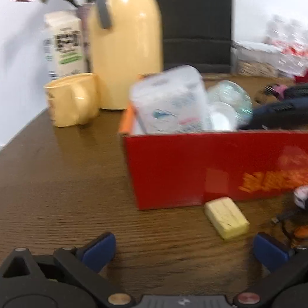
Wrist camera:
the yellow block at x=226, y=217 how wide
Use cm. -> 2.5 cm.
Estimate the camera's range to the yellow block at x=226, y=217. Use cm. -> 16.4 cm.
